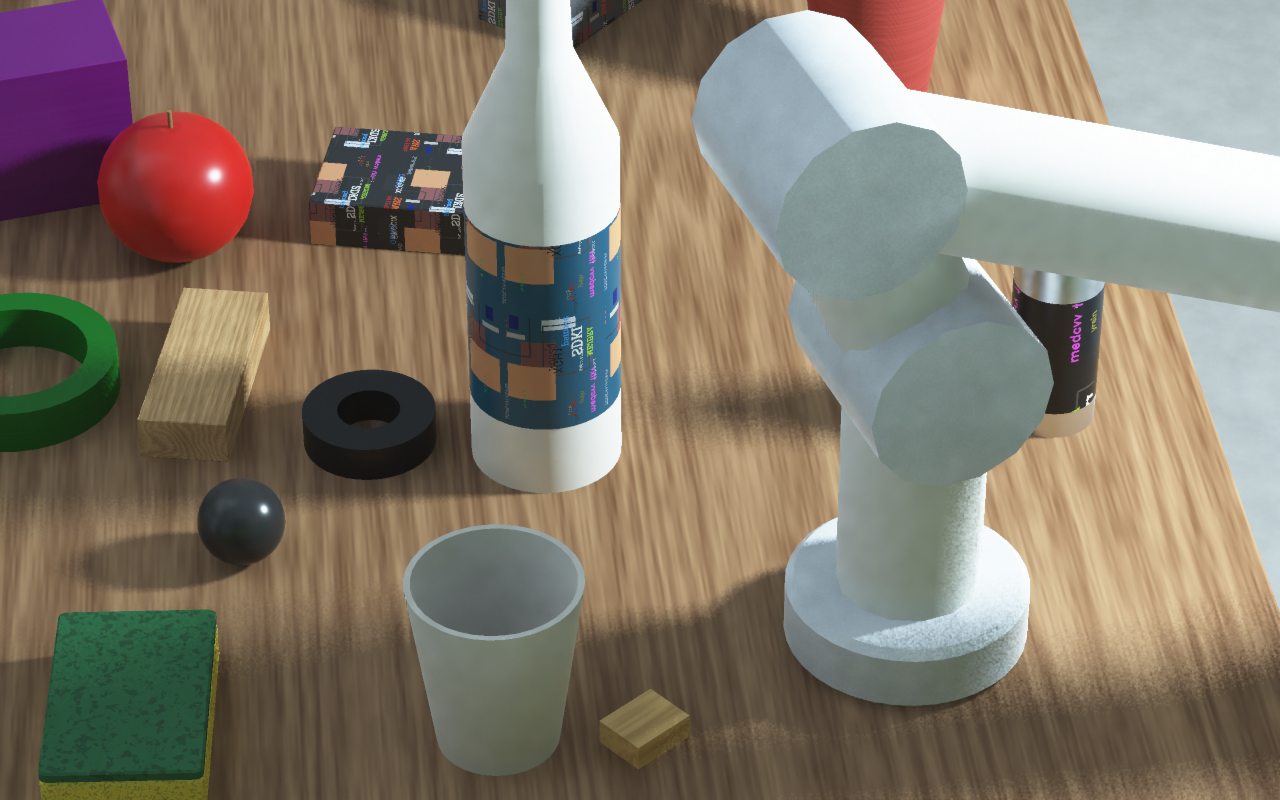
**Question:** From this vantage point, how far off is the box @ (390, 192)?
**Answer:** Around 7 ft

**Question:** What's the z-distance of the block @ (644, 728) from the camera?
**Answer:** Around 6 ft

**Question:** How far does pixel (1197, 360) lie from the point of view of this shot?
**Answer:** Around 12 ft

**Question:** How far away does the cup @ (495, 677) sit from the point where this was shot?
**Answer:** Around 6 ft

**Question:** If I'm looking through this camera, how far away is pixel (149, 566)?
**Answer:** Around 6 ft

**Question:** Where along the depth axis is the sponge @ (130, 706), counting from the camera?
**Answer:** Around 6 ft

